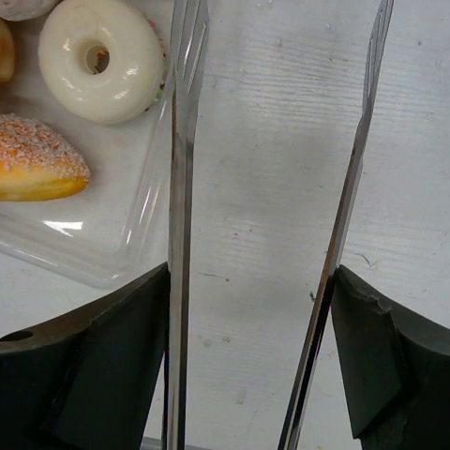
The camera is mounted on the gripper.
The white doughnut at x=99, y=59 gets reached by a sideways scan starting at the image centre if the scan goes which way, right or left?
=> Left.
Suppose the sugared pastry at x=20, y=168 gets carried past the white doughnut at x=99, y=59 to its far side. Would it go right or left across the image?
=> Right.
